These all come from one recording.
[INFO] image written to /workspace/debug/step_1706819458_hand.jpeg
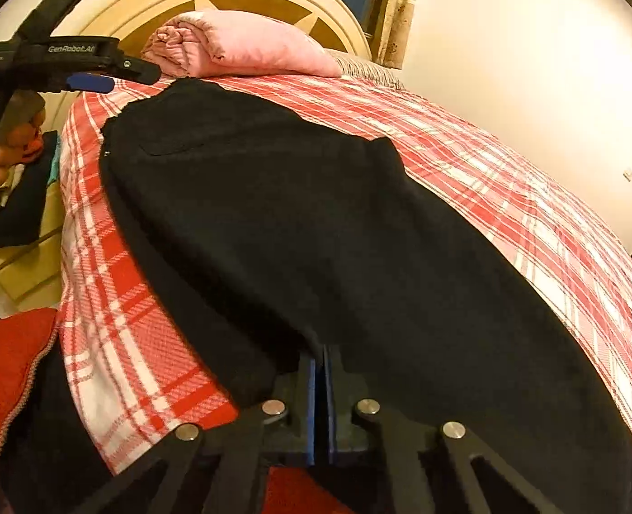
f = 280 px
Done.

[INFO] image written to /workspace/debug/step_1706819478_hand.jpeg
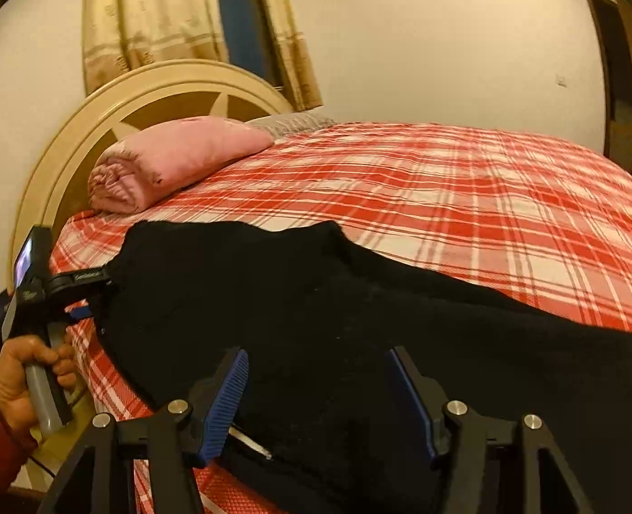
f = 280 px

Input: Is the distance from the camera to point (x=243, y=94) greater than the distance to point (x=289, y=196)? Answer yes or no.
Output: yes
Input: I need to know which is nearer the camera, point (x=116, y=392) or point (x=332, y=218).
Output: point (x=116, y=392)
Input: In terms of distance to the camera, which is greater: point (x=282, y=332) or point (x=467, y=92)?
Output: point (x=467, y=92)
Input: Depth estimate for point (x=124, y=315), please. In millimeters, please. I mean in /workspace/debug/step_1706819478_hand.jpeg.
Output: 248 millimeters
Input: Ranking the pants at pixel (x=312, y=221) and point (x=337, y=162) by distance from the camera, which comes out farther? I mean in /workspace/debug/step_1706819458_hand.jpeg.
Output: point (x=337, y=162)
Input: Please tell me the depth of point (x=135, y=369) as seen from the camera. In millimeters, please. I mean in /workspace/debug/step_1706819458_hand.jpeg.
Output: 97 millimeters
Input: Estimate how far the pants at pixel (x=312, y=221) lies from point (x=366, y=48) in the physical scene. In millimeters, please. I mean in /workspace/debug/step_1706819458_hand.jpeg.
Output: 1868 millimeters
